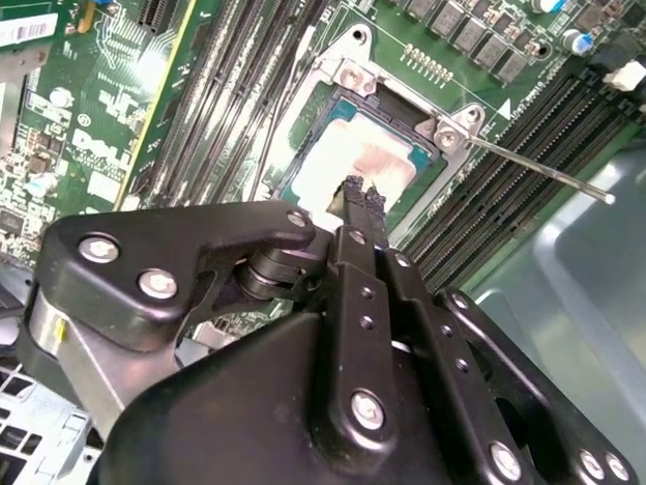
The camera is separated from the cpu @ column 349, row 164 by 17.2 cm.
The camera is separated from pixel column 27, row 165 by 18.6 cm.
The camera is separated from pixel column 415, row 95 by 15.9 cm.
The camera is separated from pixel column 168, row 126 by 16.6 cm.
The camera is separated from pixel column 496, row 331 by 11.3 cm.
